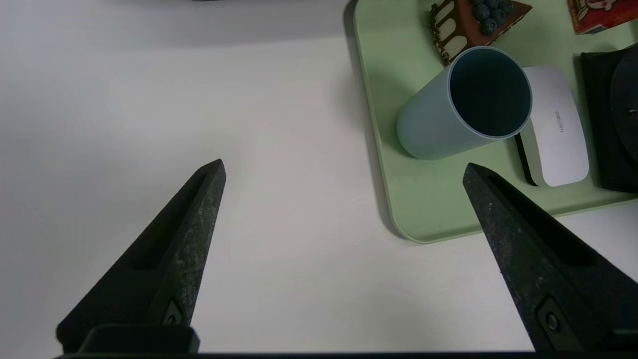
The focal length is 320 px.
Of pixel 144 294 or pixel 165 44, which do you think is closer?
pixel 144 294

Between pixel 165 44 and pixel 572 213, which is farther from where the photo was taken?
pixel 572 213

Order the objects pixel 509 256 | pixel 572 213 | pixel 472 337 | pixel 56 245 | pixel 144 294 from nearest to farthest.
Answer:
pixel 144 294 → pixel 509 256 → pixel 56 245 → pixel 472 337 → pixel 572 213

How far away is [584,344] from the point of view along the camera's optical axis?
0.07m

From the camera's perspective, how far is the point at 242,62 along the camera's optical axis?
31.5 cm

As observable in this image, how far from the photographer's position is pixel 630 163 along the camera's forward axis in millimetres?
346

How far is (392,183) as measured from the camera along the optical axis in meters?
0.32

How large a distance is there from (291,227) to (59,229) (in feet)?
0.64

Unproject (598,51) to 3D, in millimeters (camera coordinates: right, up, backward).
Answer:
(347, 162, -395)

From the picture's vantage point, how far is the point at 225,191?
11.60 inches

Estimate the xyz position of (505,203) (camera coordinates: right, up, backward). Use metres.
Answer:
(0.058, -0.007, -0.099)

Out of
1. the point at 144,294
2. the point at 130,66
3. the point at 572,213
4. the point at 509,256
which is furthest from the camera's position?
the point at 572,213

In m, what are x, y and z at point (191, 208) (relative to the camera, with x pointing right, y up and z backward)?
(-0.037, -0.008, -0.094)

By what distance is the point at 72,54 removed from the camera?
0.29 metres

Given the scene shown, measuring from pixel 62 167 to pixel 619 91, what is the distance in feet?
1.86

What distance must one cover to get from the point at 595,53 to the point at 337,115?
32.8cm

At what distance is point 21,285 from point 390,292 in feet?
1.03

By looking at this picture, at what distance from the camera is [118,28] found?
298 millimetres

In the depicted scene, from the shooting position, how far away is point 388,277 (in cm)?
31.0

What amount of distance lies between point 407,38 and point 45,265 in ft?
1.32

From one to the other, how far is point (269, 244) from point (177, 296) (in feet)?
0.71

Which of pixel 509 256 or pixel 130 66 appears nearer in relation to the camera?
pixel 509 256

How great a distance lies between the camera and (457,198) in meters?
0.33
